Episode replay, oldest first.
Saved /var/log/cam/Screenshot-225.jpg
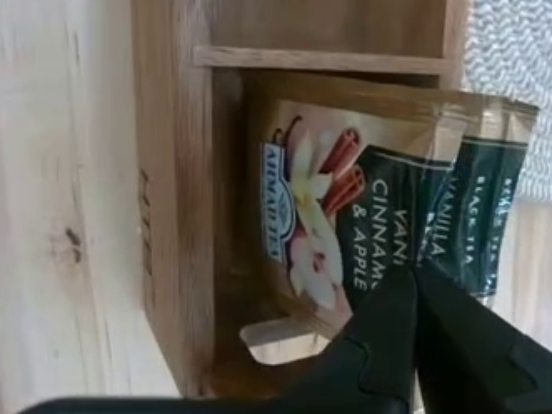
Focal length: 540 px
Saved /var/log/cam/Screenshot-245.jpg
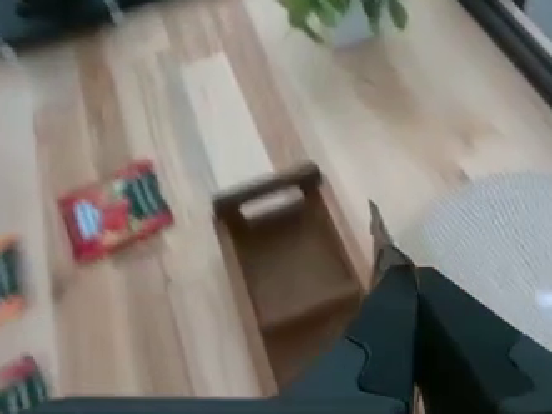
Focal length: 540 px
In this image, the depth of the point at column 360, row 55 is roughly forty-eight centimetres.
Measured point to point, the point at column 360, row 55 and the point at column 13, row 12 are thirty-four centimetres apart.
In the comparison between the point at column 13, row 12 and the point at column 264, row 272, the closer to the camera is the point at column 264, row 272.
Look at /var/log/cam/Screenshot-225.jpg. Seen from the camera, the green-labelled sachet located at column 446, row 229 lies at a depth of thirteen centimetres.
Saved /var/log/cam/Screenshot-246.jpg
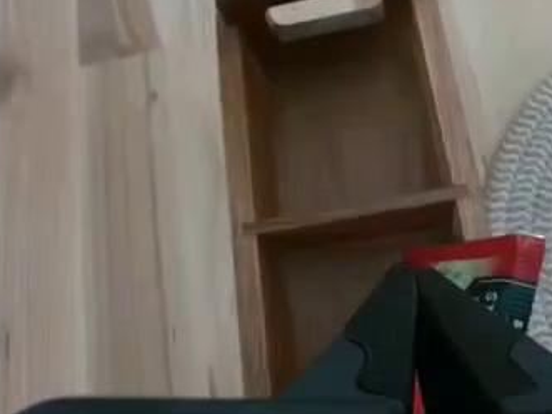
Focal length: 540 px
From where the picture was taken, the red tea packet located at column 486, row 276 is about thirteen centimetres away.
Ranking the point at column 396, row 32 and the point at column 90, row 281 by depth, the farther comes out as the point at column 90, row 281.
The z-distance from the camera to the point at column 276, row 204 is twenty-one centimetres.
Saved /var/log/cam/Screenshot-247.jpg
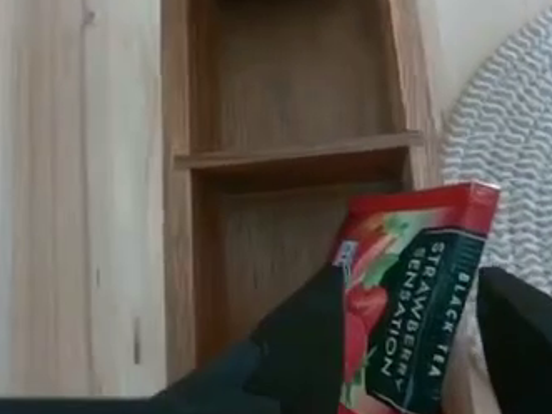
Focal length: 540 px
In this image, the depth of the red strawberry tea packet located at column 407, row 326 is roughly twelve centimetres.
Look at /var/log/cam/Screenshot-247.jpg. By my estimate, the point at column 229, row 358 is seven centimetres from the camera.
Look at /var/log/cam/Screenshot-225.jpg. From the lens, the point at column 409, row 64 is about fourteen centimetres away.
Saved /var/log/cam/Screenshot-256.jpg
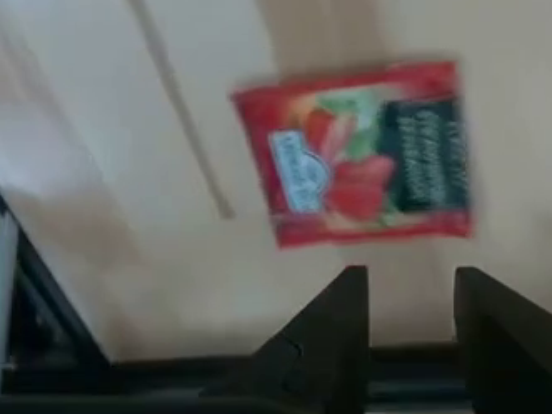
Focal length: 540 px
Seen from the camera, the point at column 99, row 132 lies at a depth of twenty-two centimetres.
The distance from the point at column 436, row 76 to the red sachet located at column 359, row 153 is four centimetres.
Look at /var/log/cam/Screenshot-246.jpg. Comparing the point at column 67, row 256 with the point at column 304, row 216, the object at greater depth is the point at column 67, row 256.
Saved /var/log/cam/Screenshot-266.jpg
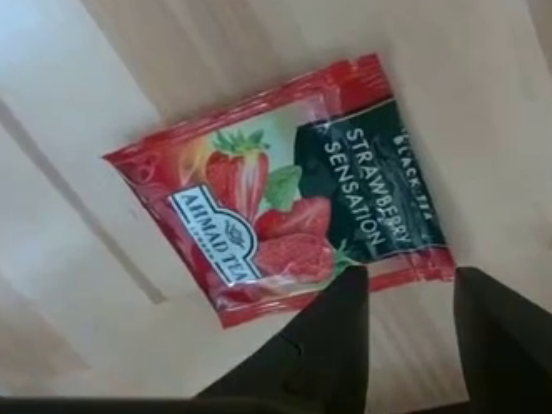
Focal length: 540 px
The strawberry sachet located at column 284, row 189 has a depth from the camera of fourteen centimetres.
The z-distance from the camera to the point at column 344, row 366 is seven centimetres.
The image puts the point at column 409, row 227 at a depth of fourteen centimetres.
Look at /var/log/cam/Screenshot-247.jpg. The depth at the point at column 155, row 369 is twenty centimetres.
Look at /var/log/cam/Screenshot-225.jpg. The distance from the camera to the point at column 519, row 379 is six centimetres.
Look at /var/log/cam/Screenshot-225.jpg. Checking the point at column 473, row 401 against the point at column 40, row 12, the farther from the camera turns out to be the point at column 40, row 12.
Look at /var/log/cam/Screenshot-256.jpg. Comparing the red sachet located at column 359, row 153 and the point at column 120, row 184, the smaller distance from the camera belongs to the red sachet located at column 359, row 153.
